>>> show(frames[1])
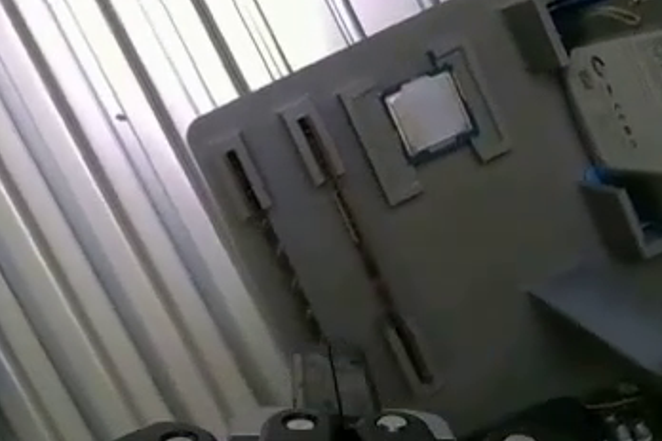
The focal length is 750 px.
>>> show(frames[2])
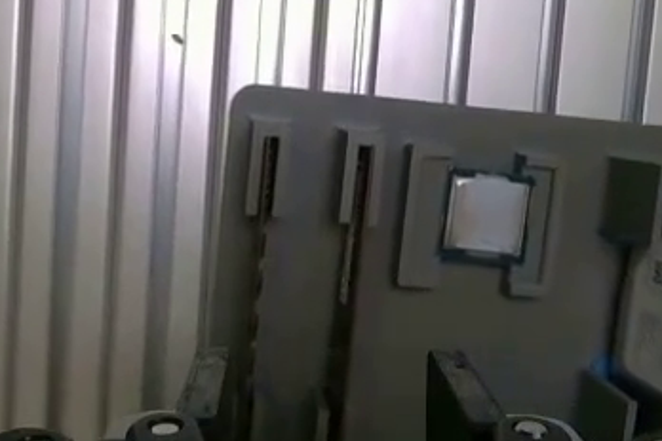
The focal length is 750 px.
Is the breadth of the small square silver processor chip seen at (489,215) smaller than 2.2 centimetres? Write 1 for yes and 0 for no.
0
